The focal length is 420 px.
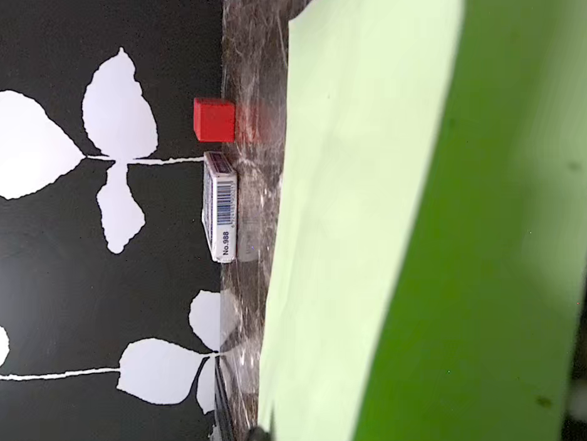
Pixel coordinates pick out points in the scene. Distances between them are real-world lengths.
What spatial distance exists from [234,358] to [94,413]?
0.750 ft

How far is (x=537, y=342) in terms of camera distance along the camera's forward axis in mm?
66

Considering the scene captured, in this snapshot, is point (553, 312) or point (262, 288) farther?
point (262, 288)

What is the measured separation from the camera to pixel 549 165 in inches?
2.43

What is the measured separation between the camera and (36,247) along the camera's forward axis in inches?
16.67

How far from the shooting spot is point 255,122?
0.258m

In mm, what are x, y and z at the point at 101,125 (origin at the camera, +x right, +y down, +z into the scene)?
(-198, -92, 418)

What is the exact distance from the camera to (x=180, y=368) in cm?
48.9

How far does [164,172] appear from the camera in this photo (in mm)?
444

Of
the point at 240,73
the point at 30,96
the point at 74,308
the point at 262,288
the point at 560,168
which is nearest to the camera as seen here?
the point at 560,168

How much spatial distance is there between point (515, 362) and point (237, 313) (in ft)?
0.908

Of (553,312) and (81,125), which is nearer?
(553,312)

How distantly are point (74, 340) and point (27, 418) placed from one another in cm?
9.0

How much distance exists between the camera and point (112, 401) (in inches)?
18.71

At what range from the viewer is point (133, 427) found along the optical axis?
1.600ft

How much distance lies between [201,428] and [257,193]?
360mm

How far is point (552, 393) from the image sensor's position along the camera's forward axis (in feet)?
0.211

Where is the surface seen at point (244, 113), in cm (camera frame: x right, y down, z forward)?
(-3.5, -7.1, 29.2)

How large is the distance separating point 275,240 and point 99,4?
0.336m

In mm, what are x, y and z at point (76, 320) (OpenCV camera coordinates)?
(-232, 98, 448)

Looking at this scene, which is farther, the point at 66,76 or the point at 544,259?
the point at 66,76

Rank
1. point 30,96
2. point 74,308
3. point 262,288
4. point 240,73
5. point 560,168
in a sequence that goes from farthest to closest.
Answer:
point 74,308 → point 30,96 → point 240,73 → point 262,288 → point 560,168

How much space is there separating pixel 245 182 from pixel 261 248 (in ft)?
0.200
